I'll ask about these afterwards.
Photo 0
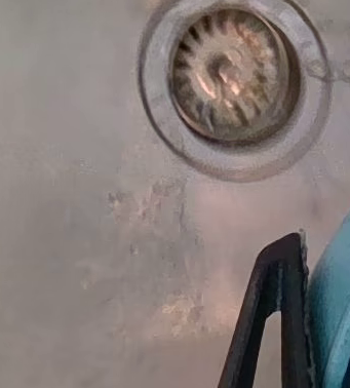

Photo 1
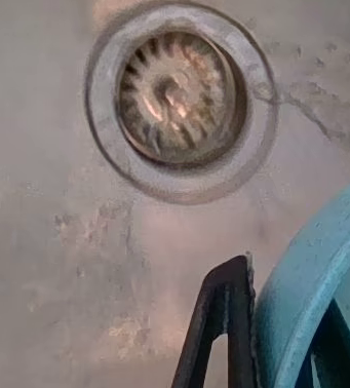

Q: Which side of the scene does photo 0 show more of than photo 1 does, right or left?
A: left
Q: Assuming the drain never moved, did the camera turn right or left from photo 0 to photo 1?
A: right
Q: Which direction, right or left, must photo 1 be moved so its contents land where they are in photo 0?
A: right
